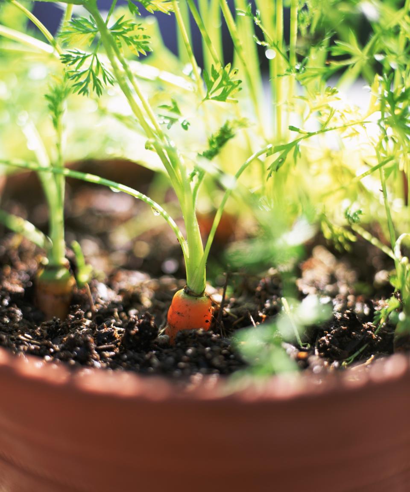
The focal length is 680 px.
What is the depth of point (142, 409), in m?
0.259
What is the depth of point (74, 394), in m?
0.263
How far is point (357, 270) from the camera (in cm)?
45.7
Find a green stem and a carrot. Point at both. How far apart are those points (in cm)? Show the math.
Green stem: pixel (129, 95), depth ~ 31.4 cm
Carrot: pixel (188, 313), depth ~ 34.4 cm
Offset in the image plane ~ 10.7 cm
Depth offset = 34.4 - 31.4 = 3.0 cm
Distance = sqrt(offset in the image plane**2 + depth offset**2) = sqrt(10.7**2 + 3.0**2) = 11.1 cm
